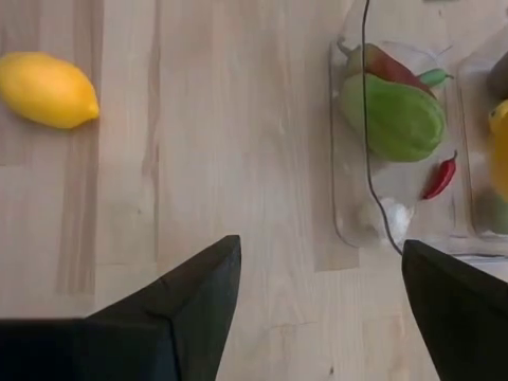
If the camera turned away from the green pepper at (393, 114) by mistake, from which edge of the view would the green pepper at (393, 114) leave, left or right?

right

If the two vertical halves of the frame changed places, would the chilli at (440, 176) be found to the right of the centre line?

no

